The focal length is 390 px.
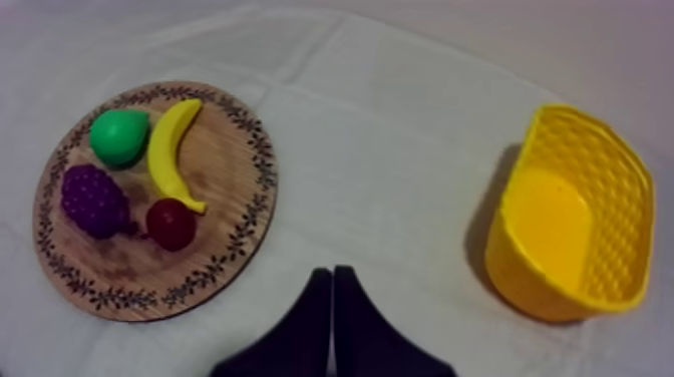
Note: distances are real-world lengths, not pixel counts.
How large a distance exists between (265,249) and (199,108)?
0.626 feet

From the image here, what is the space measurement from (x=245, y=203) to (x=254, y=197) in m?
0.011

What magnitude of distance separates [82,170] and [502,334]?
46.6 centimetres

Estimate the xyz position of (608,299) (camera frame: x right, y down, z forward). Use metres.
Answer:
(0.266, 0.112, 0.323)

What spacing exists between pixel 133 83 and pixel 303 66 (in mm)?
237

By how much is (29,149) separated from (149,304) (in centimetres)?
30.1

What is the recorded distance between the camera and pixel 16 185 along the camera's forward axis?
36.7 centimetres

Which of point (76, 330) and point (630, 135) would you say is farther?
point (630, 135)

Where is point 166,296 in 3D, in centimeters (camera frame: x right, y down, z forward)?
(-17.0, 10.0, 32.9)

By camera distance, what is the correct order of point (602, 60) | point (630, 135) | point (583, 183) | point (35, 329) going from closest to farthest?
point (35, 329), point (583, 183), point (602, 60), point (630, 135)

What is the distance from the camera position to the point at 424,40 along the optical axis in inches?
21.80

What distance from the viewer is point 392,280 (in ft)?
1.217

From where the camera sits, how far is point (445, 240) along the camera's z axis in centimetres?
39.7

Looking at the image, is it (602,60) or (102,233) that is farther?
(602,60)

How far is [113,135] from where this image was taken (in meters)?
0.362

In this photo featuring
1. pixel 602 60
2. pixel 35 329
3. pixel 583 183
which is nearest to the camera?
pixel 35 329

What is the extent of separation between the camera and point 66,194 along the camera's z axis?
1.065 ft

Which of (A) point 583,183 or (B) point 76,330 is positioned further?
(A) point 583,183

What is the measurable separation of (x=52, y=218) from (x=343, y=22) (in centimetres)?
48.1

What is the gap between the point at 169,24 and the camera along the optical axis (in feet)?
1.720

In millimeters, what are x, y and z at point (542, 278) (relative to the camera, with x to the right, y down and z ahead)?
(157, 72, 282)

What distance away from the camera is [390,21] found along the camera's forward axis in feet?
1.852

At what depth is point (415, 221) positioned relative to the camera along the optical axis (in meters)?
0.405
